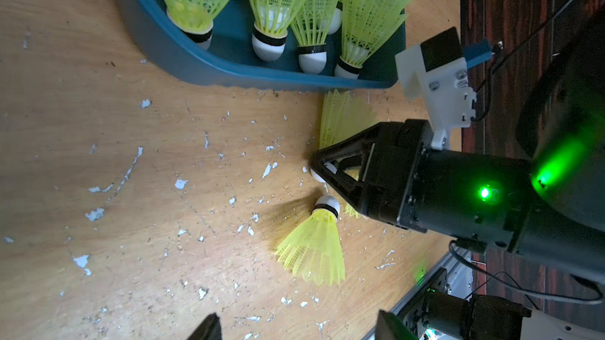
gripper has to go left to reach the shuttlecock located at (309,251)?
A) Yes B) No
Answer:
B
